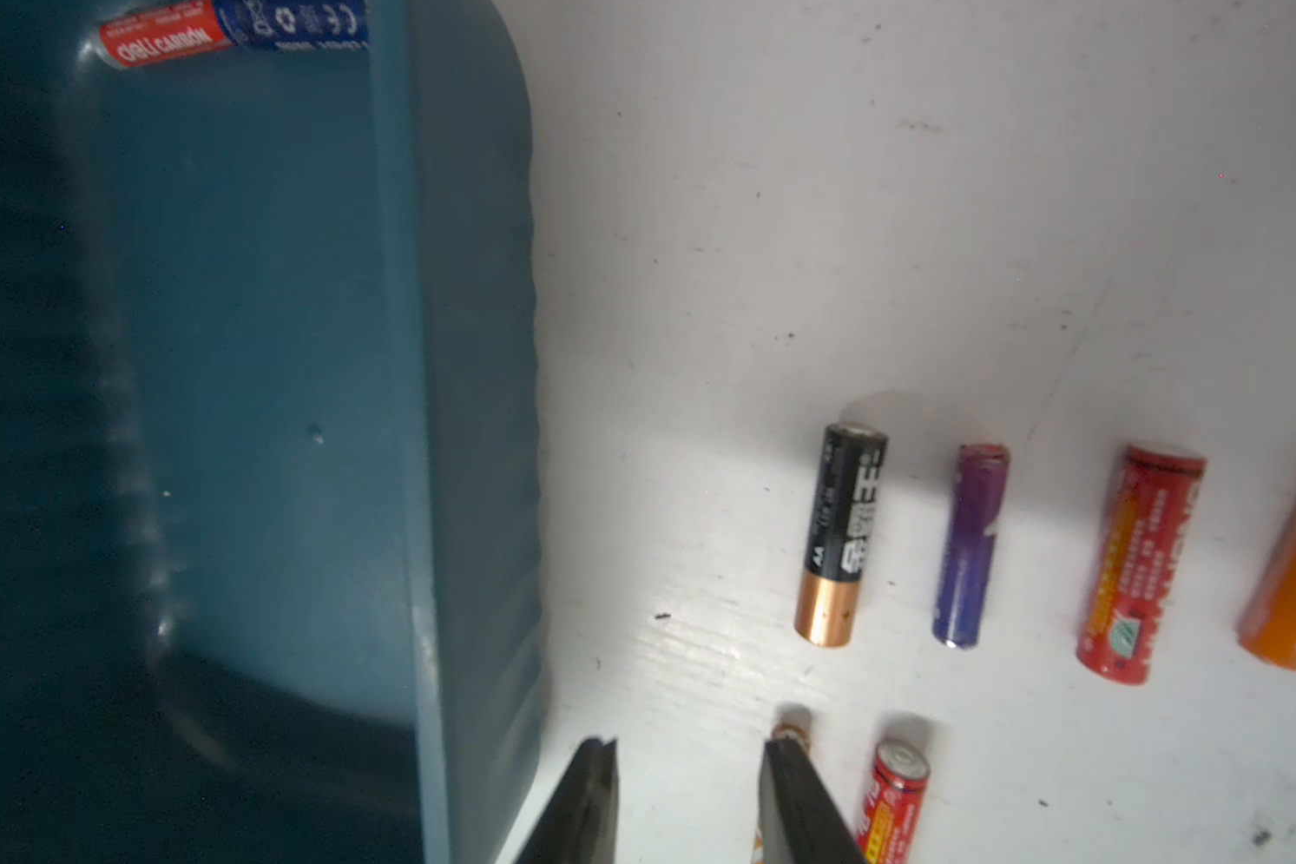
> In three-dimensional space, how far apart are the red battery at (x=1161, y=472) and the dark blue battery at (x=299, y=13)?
approximately 207 millimeters
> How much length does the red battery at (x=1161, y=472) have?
approximately 47 millimeters
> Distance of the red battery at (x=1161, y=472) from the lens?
approximately 114 millimeters
